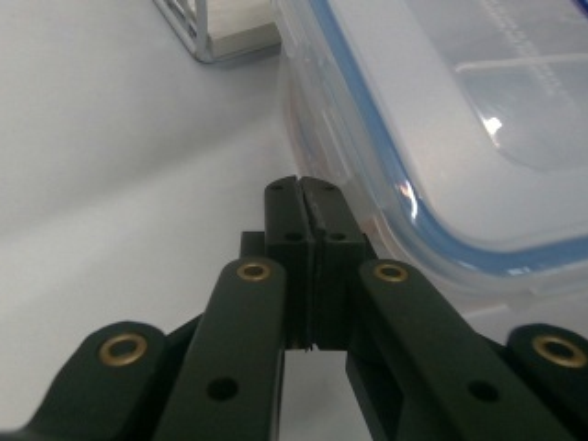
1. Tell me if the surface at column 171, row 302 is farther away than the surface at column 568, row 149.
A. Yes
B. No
A
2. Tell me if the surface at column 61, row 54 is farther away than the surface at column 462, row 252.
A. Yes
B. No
A
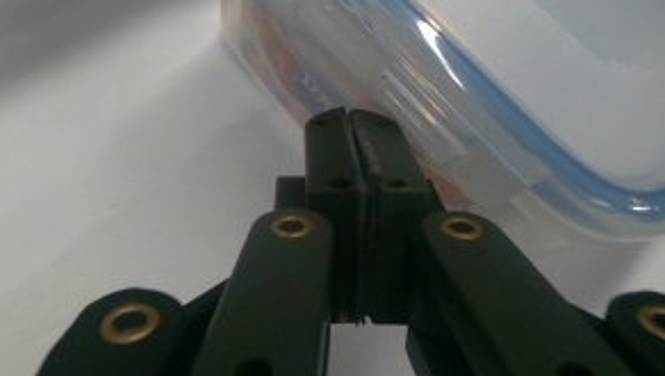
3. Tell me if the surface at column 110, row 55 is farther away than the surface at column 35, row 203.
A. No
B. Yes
B
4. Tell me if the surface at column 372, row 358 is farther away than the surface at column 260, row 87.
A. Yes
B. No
B
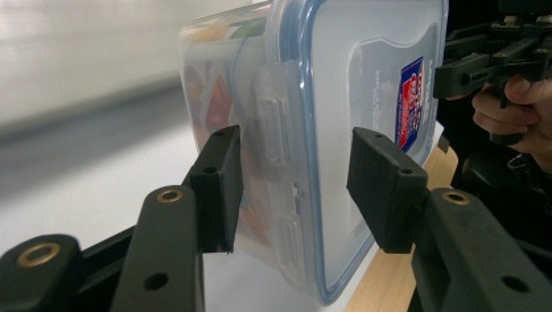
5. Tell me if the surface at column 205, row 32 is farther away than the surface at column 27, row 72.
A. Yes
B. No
B
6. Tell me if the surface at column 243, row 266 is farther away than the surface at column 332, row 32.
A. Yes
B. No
A
